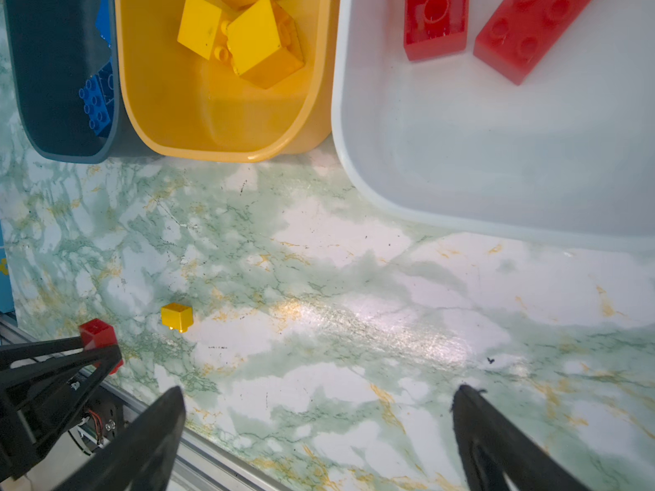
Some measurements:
> Which direction and how far sideways to align the fingertips with the yellow tub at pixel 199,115? A rough figure will do.
It's 4 in left.
> If we only count the gripper's forward direction, how far is the yellow brick at pixel 263,37 from the fingertips? A rough figure will do.
It's 6 in.
> In this wrist-cam shot, is the white container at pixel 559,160 on the left or the right side of the fingers?
Right, as far as I can tell.
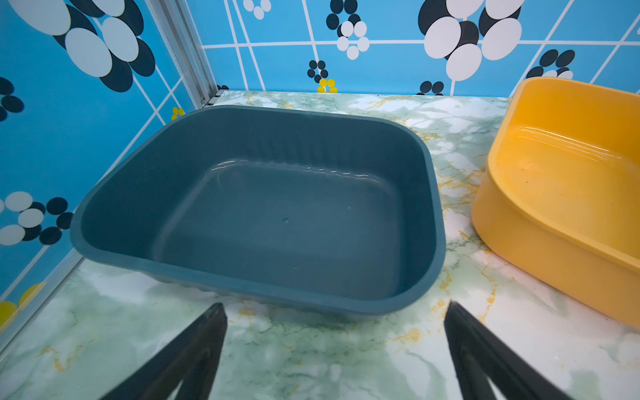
> Which direction and how far sideways to align the fingertips with the dark teal plastic tub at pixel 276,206? A rough figure will do.
It's 2 in left.
> If we only count the gripper's forward direction, how far is the dark teal plastic tub from the fingertips? A rough figure will do.
It's 5 in.
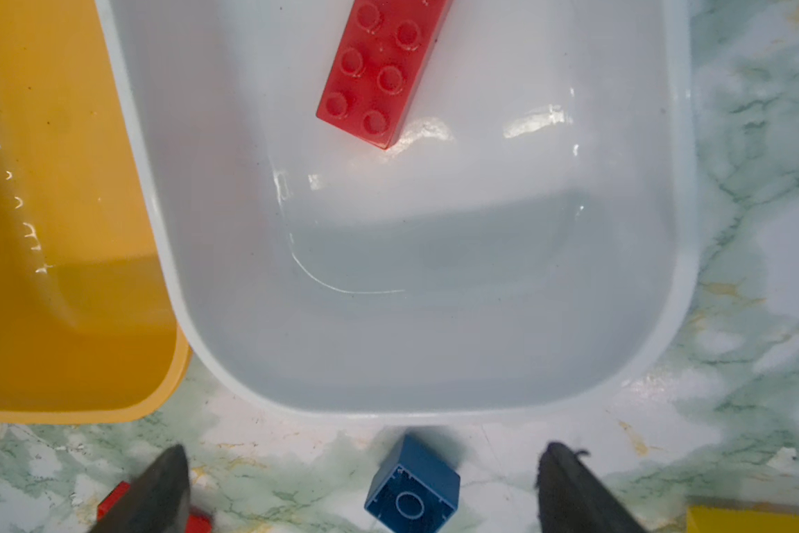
> Which direction and how far sideways to align the fingertips with the white tub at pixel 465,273? A rough figure will do.
It's 2 in right.
> If we only count the gripper's forward direction, how far is the white tub from the fingertips? A rough figure will do.
It's 4 in.
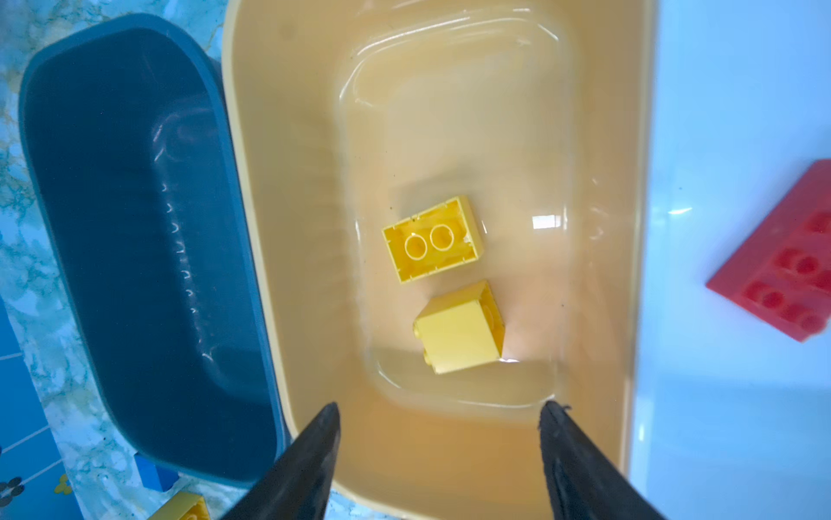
> Which direction and how far sideways to align the fingertips with the blue brick at pixel 157,477? A rough figure will do.
It's 11 in left.
> If we only count the gripper's forward direction, how far is the yellow tub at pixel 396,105 from the fingertips? A rough figure will do.
It's 5 in.
